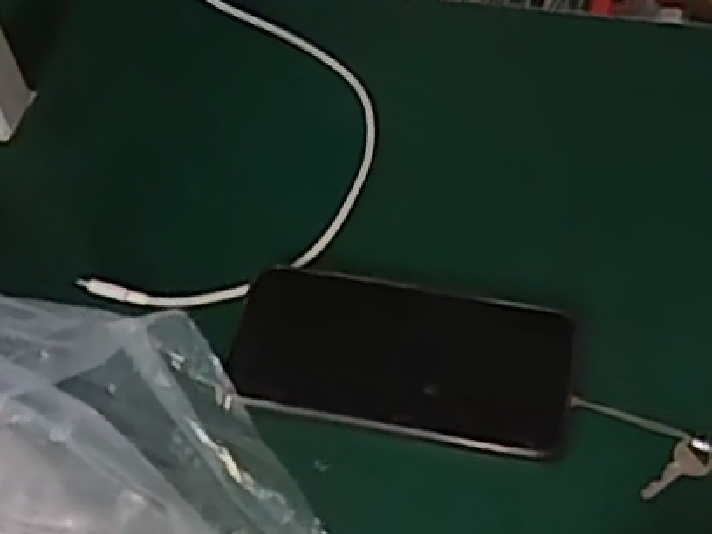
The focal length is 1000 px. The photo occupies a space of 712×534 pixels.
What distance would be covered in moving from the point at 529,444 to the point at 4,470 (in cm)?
22.6

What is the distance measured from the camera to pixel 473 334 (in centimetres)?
47.3

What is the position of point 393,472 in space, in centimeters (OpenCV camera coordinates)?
(1.7, 9.3, 45.7)

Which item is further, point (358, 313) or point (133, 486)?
point (358, 313)

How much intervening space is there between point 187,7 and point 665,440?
1.230 feet

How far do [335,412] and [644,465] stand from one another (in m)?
0.141

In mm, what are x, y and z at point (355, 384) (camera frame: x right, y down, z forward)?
(0, 55, 465)

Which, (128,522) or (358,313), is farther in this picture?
(358,313)

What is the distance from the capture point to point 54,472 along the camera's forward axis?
43.6 cm

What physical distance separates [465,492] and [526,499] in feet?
0.091

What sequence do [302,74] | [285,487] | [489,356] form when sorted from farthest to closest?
[302,74] > [489,356] > [285,487]

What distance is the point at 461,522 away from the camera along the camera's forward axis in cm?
45.6

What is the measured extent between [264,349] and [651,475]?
0.612ft

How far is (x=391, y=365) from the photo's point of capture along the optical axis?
470mm

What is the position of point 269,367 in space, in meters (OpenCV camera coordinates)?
(-0.040, 0.047, 0.469)

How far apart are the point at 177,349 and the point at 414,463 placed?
118 mm

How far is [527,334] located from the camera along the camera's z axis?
0.472 meters

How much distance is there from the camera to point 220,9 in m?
0.605

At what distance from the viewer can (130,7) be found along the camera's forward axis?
611 millimetres

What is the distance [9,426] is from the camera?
436 millimetres

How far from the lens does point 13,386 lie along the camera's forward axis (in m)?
0.434

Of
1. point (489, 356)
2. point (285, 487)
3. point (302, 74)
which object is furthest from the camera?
point (302, 74)

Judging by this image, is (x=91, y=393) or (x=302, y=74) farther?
(x=302, y=74)
